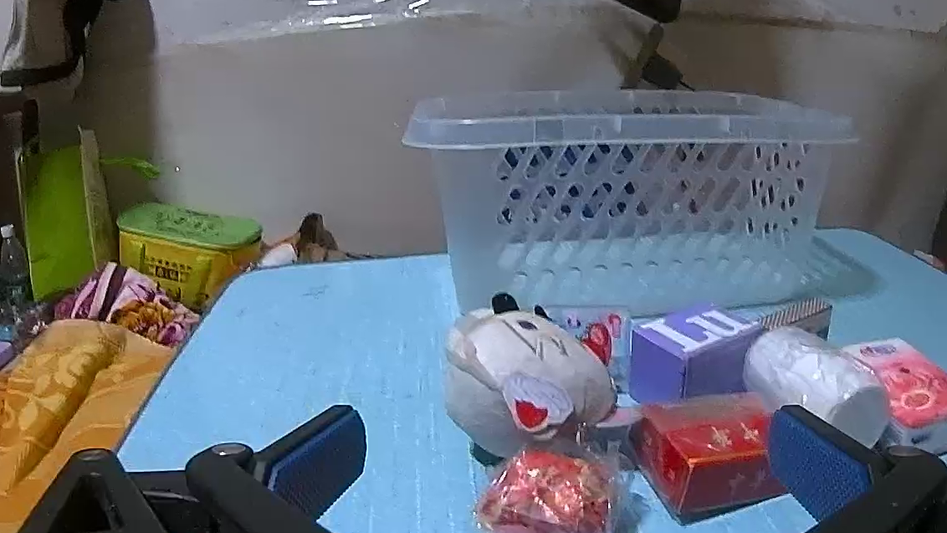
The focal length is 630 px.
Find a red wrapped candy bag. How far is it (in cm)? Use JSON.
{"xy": [554, 500], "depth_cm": 19.5}
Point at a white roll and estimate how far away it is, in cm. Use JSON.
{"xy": [813, 383], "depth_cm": 24.1}
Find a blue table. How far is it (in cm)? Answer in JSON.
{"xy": [349, 345], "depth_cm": 35.8}
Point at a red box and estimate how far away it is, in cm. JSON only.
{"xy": [708, 450], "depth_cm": 22.1}
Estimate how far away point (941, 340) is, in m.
0.35
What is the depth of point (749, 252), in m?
0.39
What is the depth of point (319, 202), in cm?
111.7
